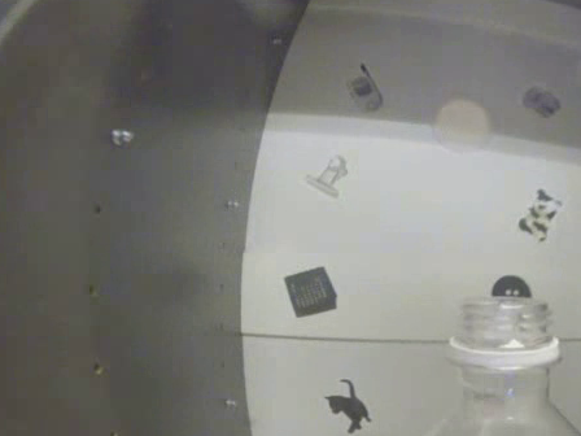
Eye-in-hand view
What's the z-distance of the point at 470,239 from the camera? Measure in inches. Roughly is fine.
about 14 in
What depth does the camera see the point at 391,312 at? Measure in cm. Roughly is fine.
about 34 cm
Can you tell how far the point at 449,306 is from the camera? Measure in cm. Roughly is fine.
about 33 cm
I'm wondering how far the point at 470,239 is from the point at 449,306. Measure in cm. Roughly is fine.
about 7 cm
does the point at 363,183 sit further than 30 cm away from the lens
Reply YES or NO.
YES
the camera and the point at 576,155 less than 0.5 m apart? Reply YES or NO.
YES
